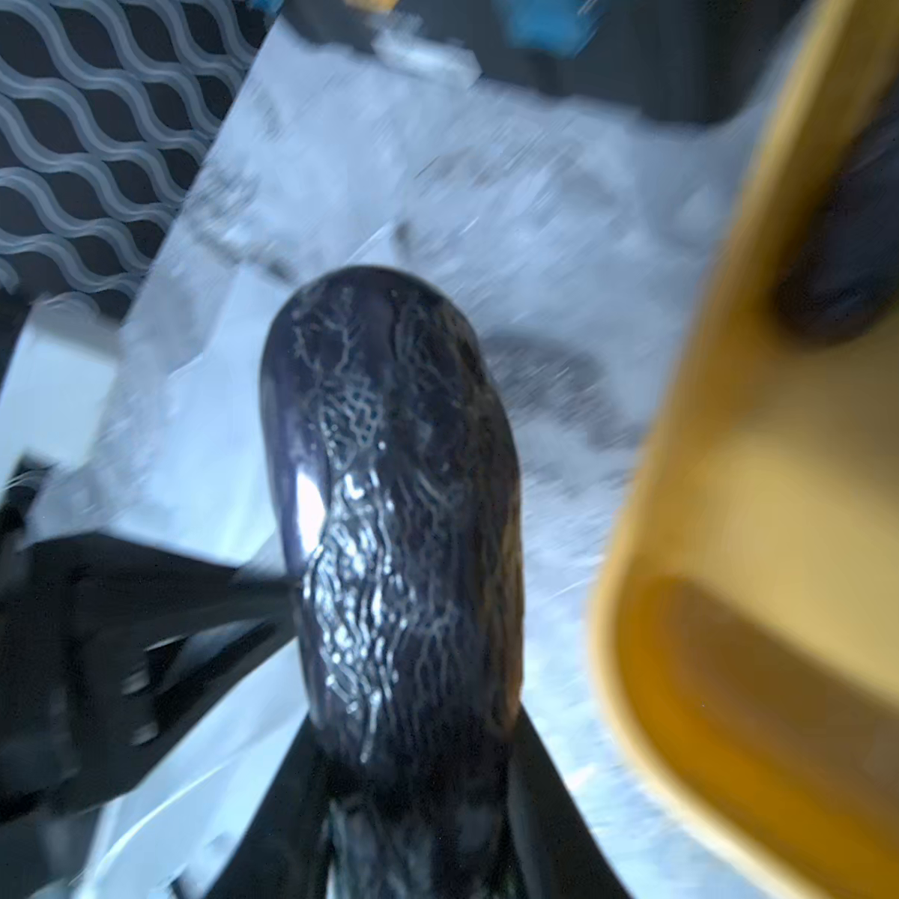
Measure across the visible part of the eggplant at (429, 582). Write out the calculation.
Physical size ~ 3.4 cm
Opposite edges: (291, 600), (522, 570)
Size in the image = sqrt((522 - 291)**2 + (600 - 570)**2) = 233 px
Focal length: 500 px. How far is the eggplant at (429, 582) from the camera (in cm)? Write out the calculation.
Depth = focal length * physical size / size in the image = 500 * 3.4 / 233 = 7.3 cm
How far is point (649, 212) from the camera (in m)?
0.26
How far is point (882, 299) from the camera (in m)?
0.18
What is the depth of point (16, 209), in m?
0.47
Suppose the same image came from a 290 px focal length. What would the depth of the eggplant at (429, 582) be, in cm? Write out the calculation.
Depth = focal length * physical size / size in the image = 290 * 3.4 / 233 = 4.2 cm
